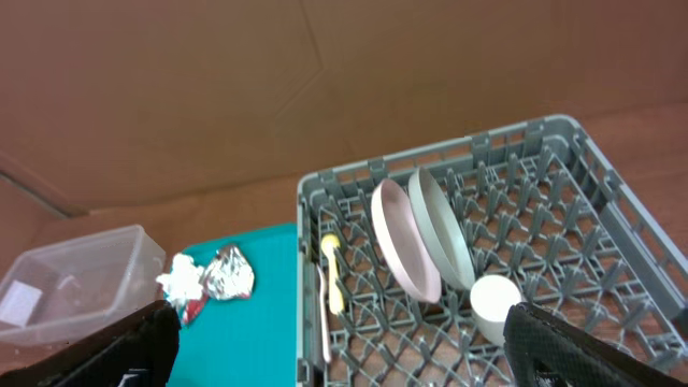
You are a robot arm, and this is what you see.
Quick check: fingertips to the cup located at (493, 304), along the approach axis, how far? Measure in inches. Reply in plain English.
Projected onto the approach axis, the distance from the fingertips to the cup located at (493, 304) comes to 9.7 inches.

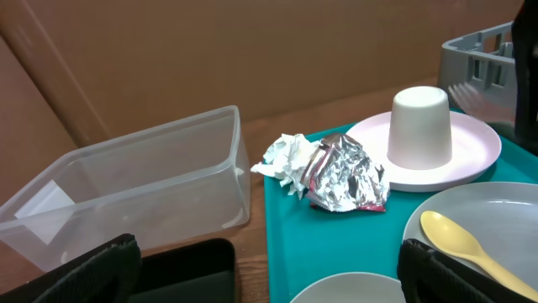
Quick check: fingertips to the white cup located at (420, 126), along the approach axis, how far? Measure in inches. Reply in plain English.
Projected onto the approach axis, the distance from the fingertips to the white cup located at (420, 126) comes to 8.8 inches.

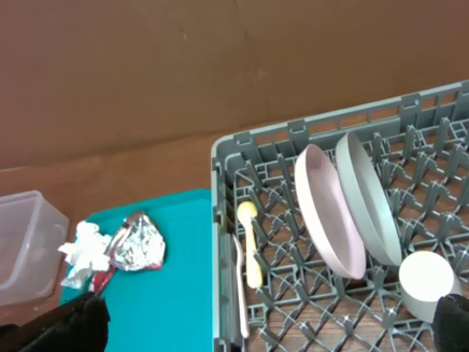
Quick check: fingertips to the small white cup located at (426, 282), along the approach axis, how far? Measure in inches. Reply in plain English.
Projected onto the approach axis, the distance from the fingertips to the small white cup located at (426, 282) comes to 9.2 inches.

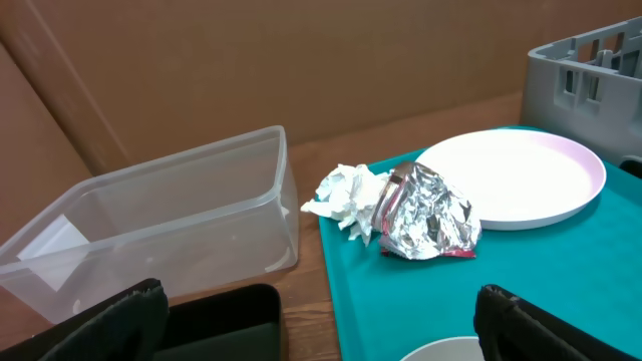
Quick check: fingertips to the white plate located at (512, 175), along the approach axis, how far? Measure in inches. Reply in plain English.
Projected onto the approach axis, the distance from the fingertips to the white plate located at (512, 175) comes to 10.4 inches.

